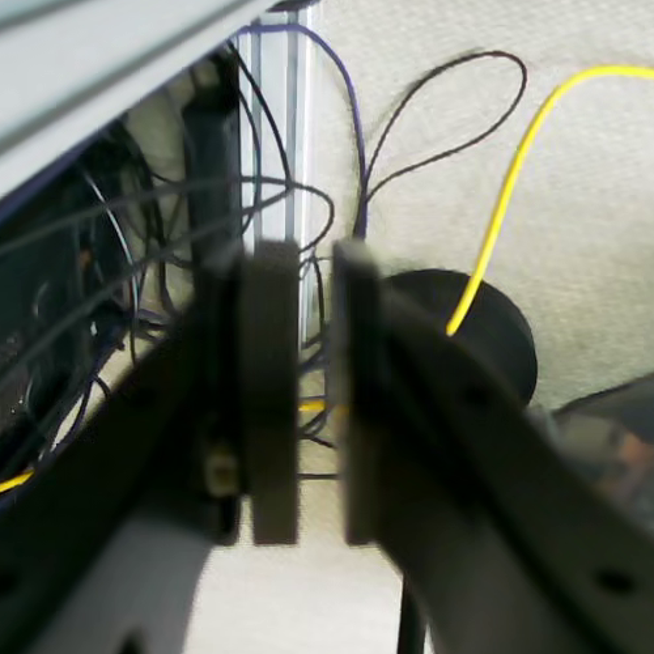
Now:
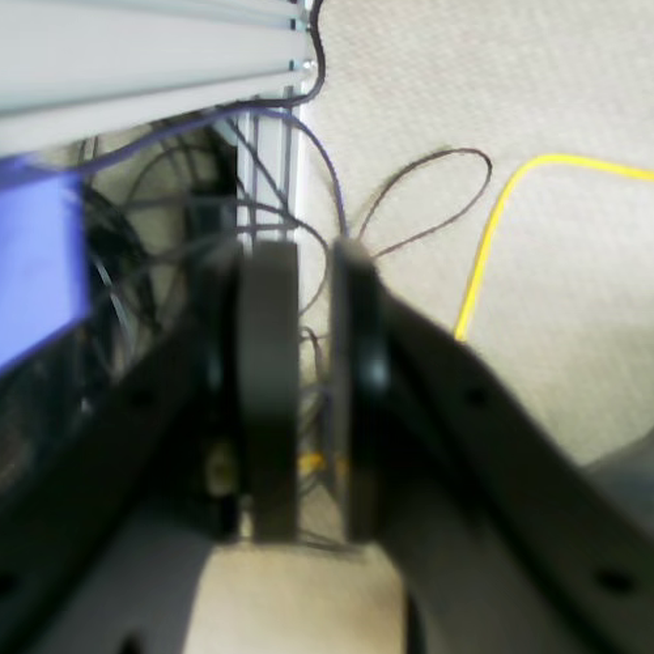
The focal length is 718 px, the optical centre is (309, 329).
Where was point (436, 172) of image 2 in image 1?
[464, 78]
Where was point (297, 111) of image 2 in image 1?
[304, 16]
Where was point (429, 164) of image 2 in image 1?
[457, 68]
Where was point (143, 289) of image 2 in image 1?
[150, 212]
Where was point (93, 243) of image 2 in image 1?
[90, 159]
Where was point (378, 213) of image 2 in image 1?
[399, 124]
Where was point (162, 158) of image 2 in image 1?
hidden
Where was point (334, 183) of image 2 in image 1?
[348, 90]
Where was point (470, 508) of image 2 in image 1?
on the gripper
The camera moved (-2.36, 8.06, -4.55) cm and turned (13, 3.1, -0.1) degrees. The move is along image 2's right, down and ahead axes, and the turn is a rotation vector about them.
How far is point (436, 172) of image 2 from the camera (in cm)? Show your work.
Match in image 1: (464, 78)
Lens distortion: small
Corrected for the turn = (464, 78) rotated by (-13, -3.1, 0.1) degrees = (417, 252)
Parallax in y = 252 − 172 = 80 px
Pixels from centre = 252 − 329 = -77 px
Depth = (focal length × move down − pixels from centre × move ahead) / parallax = (718 × 8.06 − (-77) × (-4.55)) / 80 = (5787.08 − 350.35) / 80 = 5436.73 / 80 = 68.0 cm
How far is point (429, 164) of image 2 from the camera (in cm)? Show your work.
Match in image 1: (457, 68)
Lens distortion: small
Corrected for the turn = (457, 68) rotated by (-13, -3.1, 0.1) degrees = (410, 243)
Parallax in y = 243 − 164 = 79 px
Pixels from centre = 243 − 329 = -86 px
Depth = (focal length × move down − pixels from centre × move ahead) / parallax = (718 × 8.06 − (-86) × (-4.55)) / 79 = (5787.08 − 391.3) / 79 = 5395.78 / 79 = 68.3 cm
